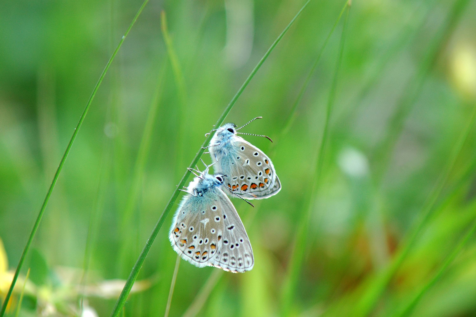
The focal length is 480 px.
How far does the mating butterfly pair at <214, 208> lie from the point of view of this shot? Answer in a sentence. -> The mating butterfly pair at <214, 208> sits about 8.9 cm away.
what is distance of the surface at <378, 244> to the camera
Tell me briefly. -> Roughly 11.3 cm.
i need the depth for the surface at <247, 168>
Answer in a sentence. -> The camera is 8.9 cm from the surface at <247, 168>.
Let me know the depth of the surface at <204, 226>. Answer in a sentence. -> That's 8.9 cm.
Estimate the distance that separates the mating butterfly pair at <214, 208> and the surface at <417, 264>. Tell me briefly. -> Around 5.9 cm, point to point.
What's the range from the camera to the surface at <417, 264>? Tell me briefly. -> About 11.8 cm from the camera.
